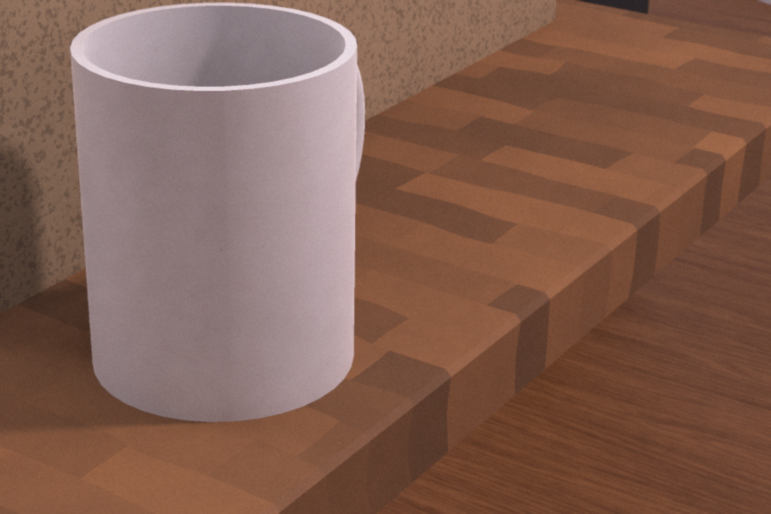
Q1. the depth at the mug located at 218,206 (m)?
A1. 0.404 m.

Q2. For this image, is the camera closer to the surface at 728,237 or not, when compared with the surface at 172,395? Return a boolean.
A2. False

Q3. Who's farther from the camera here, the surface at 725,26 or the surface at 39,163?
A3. The surface at 725,26.

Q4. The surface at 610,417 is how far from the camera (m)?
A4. 2.149 m.

